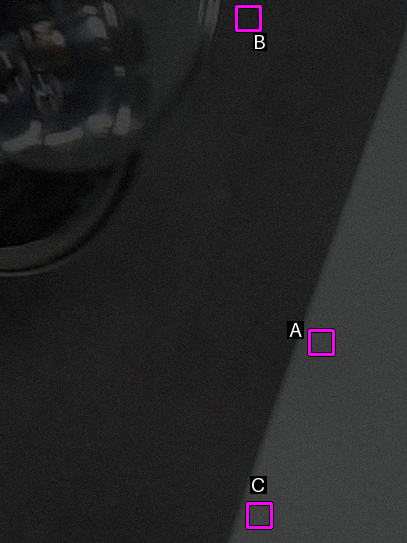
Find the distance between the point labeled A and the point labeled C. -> 20.6cm
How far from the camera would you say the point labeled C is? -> 83.2cm
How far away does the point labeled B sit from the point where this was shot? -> 84.3cm
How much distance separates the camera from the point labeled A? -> 90.6cm
